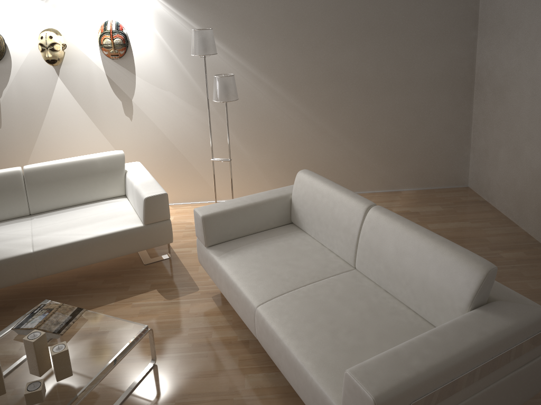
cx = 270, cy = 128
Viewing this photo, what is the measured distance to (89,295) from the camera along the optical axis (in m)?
3.07

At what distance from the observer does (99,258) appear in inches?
122

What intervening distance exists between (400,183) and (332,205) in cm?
206

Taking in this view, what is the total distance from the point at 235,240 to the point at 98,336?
3.07 feet

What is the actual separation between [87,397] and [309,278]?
1.22m

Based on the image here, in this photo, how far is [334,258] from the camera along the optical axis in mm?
2621

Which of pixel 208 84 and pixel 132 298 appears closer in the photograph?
pixel 132 298

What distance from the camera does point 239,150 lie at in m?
4.39

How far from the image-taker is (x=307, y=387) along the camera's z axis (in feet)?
6.05

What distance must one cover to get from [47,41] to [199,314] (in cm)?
264

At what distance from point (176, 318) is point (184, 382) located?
1.71 ft

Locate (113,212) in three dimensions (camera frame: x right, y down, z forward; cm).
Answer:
(-115, 61, 337)

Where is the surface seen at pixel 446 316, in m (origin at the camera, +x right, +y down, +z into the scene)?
(0.74, 0.79, 1.95)

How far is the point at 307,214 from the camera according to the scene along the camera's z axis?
2.90 meters

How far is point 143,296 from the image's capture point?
302 cm

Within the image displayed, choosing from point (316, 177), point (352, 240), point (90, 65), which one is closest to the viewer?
point (352, 240)

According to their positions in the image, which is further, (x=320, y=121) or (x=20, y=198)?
(x=320, y=121)

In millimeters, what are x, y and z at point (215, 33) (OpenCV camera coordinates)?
(-491, -848, 4115)

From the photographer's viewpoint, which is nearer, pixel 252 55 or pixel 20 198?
pixel 20 198

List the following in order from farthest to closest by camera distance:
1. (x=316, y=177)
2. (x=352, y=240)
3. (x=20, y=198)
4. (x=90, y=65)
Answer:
(x=90, y=65) → (x=20, y=198) → (x=316, y=177) → (x=352, y=240)

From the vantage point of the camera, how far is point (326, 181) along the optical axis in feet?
9.36

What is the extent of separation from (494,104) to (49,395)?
3778 millimetres

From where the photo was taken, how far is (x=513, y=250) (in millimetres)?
3369
